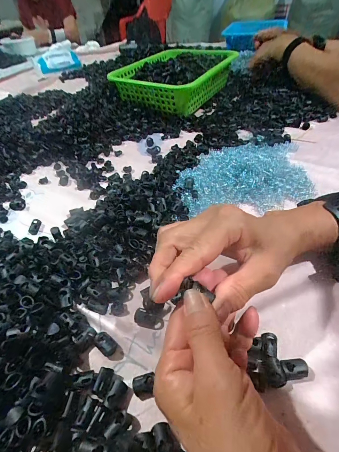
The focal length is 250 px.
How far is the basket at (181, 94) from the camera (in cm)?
62.5
